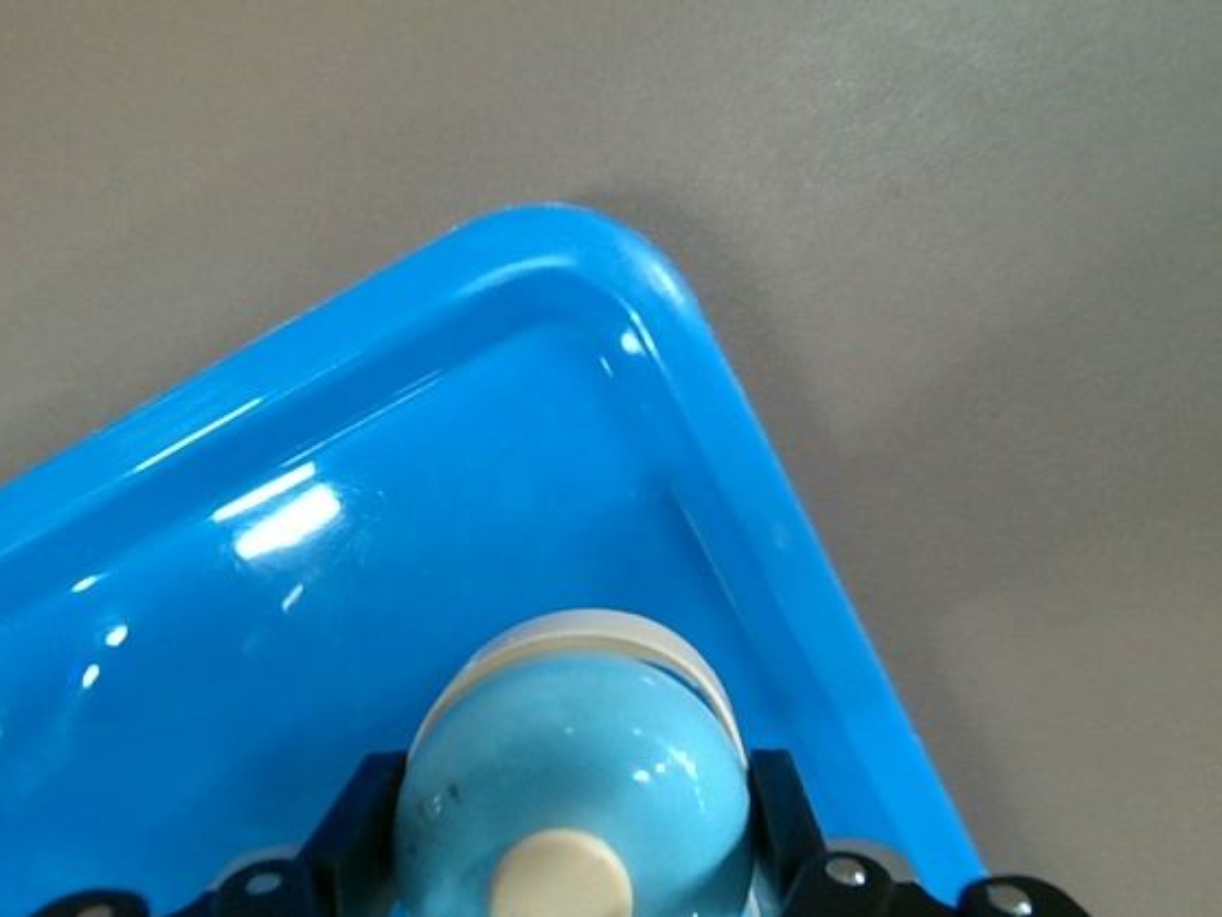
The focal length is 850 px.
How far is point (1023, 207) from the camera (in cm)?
21.0
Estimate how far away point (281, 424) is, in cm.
19.7
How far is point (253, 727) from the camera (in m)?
0.229
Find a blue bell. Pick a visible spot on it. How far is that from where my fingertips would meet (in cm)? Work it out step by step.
Where the fingertips would meet: at (576, 786), depth ~ 16.4 cm
Blue bell: at (575, 814), depth ~ 11.8 cm
Forward = object depth - fingertip depth = 11.8 - 16.4 = -4.6 cm
Right of the fingertips ~ 0.3 cm
Down from the fingertips ~ -1.3 cm
Distance = sqrt(forward**2 + right**2 + down**2) = sqrt((-4.6)**2 + 0.3**2 + (-1.3)**2) = 4.8 cm
